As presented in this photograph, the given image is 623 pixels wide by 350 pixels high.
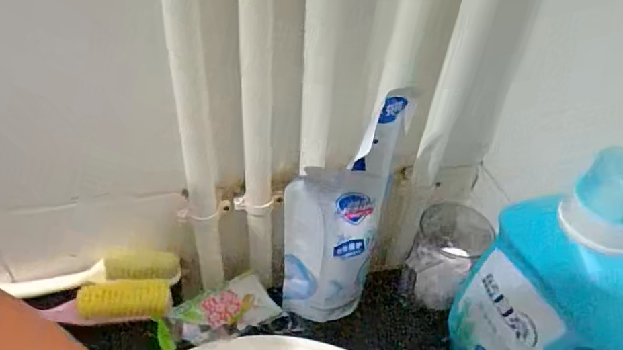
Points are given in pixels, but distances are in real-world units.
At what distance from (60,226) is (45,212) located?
0.020 meters

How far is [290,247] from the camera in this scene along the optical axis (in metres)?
0.467

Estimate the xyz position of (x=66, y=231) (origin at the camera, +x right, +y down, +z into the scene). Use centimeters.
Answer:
(-25.0, 5.7, 50.7)

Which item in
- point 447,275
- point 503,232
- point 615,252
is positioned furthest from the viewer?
point 447,275

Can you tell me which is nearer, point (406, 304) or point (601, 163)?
point (601, 163)

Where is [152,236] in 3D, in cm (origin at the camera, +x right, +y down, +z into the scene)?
(-16.6, 6.4, 52.0)

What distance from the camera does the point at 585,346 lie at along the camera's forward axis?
1.237 ft

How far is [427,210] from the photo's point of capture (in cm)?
54.7

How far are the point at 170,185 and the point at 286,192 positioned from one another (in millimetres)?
138

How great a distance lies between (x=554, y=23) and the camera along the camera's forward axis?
455 millimetres

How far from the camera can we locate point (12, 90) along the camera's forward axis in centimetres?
43.8

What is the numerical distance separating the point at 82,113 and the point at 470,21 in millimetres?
366

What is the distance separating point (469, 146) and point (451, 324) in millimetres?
197

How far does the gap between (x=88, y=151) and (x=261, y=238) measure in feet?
0.626

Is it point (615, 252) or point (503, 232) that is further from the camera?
point (503, 232)

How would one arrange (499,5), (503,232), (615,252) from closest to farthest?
1. (615,252)
2. (503,232)
3. (499,5)

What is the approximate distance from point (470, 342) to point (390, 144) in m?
0.210

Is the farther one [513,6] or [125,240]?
[125,240]

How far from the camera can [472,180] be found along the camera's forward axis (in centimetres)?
58.5

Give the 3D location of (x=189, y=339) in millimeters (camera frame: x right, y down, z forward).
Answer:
(-121, 163, 496)

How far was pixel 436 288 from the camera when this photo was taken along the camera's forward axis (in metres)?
0.522

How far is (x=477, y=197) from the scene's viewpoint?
0.590 metres

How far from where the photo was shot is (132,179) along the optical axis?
49.1 cm
